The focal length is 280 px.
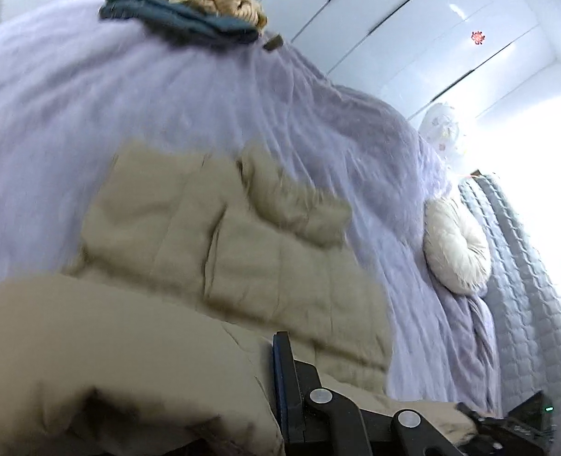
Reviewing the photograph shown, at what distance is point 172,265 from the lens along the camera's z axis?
28.7 cm

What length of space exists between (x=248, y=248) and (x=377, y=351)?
0.973ft

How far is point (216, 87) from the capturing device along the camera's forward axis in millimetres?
580

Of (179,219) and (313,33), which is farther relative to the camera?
(313,33)

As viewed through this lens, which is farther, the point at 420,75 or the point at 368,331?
the point at 420,75

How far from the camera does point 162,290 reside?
0.274 m

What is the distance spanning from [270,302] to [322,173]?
15.44 inches

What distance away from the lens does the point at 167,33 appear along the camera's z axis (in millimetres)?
569

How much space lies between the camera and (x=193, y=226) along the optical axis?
324mm

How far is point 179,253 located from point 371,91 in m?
2.223

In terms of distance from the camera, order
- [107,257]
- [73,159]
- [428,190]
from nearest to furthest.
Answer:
[107,257] → [73,159] → [428,190]

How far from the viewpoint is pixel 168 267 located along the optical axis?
0.928 ft

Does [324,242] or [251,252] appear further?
[324,242]

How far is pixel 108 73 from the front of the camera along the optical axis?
400mm

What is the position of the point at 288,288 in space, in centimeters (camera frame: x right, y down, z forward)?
(1.1, 8.0, 36.8)

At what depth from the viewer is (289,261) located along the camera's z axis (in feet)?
1.286

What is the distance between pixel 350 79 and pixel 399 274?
181.4 cm

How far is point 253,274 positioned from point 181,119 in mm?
311

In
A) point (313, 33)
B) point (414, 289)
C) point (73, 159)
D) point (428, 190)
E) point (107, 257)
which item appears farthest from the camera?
point (313, 33)

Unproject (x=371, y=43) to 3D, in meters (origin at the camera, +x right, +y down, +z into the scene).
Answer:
(0.686, -1.387, 1.704)

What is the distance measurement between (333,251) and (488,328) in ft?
2.649

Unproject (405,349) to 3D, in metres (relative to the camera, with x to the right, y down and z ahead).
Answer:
(0.292, 0.267, 0.560)

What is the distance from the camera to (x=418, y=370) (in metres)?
0.555
